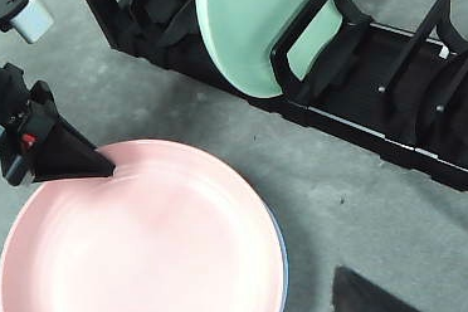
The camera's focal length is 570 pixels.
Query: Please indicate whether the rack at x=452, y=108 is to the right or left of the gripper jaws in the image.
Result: right
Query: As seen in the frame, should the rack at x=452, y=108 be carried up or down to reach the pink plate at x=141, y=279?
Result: down
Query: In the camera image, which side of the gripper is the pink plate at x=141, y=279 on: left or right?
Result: left
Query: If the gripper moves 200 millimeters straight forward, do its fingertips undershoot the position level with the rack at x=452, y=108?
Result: yes
